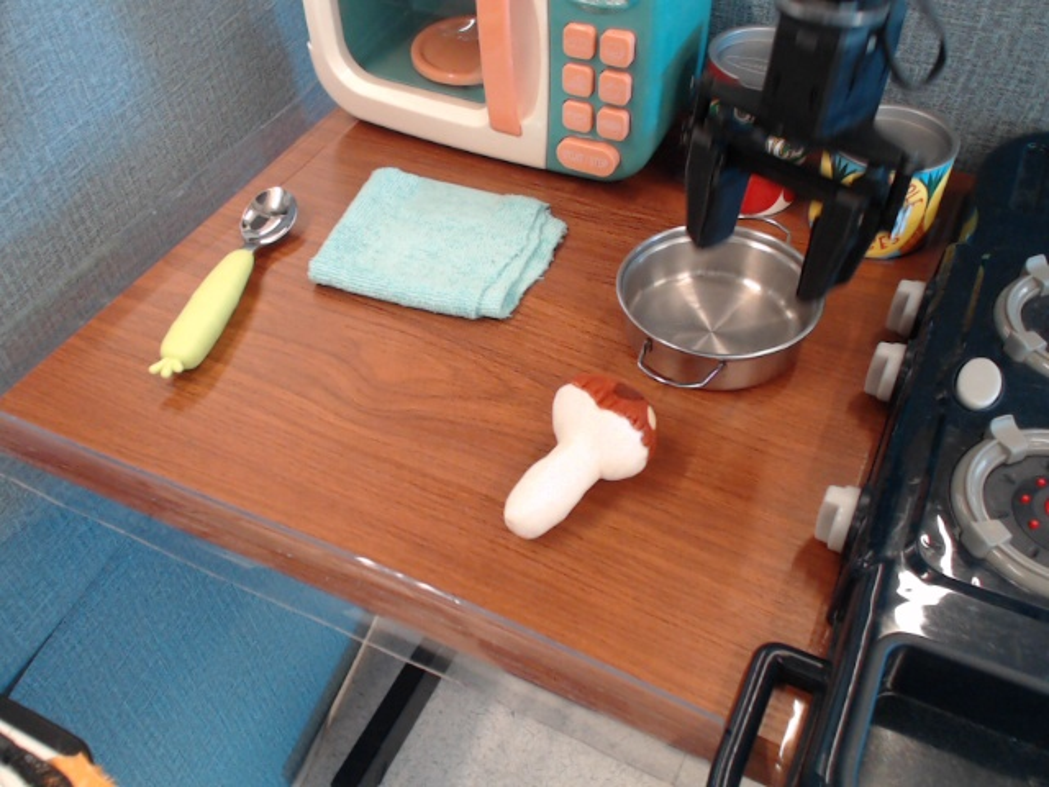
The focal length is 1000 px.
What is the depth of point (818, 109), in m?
0.373
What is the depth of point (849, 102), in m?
0.382
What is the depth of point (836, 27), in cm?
34.9
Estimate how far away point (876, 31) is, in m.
0.356
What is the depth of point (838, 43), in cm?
35.6
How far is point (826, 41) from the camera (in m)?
0.359
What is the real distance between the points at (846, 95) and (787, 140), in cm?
2.6
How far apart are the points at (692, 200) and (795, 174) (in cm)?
4.9
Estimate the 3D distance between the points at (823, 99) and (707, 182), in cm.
6.5
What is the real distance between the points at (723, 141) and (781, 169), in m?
0.028
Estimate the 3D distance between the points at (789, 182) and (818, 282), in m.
0.042
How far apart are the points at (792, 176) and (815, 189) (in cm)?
1.1
